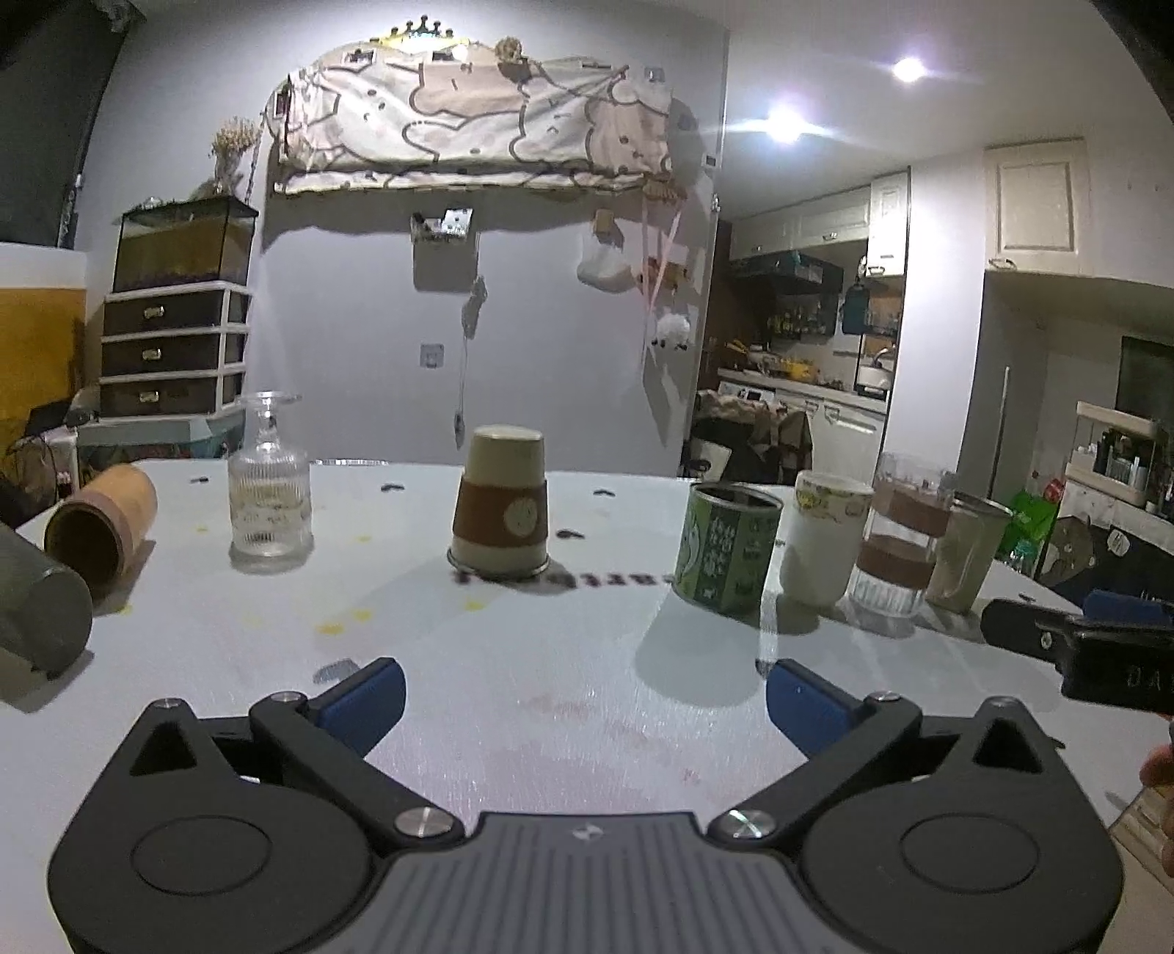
> Between the brown sleeve at pixel (501, 502) and the white table at pixel (557, 696), which is at greater depth?
the brown sleeve
> The brown sleeve at pixel (501, 502) — how wide is it in reality, in centimetres? Write numbers in words.
four centimetres
> Measure the brown sleeve at pixel (501, 502) for me, longest side. I need it in centimetres. Write numbers in words.
seven centimetres
